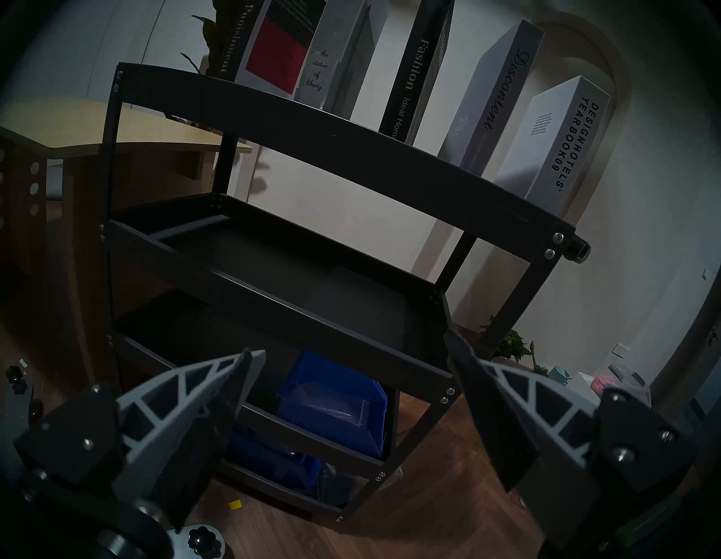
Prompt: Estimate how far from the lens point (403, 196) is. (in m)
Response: About 0.302 metres from the camera.

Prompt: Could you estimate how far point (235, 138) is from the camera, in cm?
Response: Around 64.9 centimetres.

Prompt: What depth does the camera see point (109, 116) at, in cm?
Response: I'd say 32.8 centimetres.

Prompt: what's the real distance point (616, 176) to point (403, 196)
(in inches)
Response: Best guess: 74.6 inches.

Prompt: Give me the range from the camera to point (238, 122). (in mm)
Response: Its depth is about 305 millimetres.

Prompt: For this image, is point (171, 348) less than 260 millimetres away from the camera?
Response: Nope.

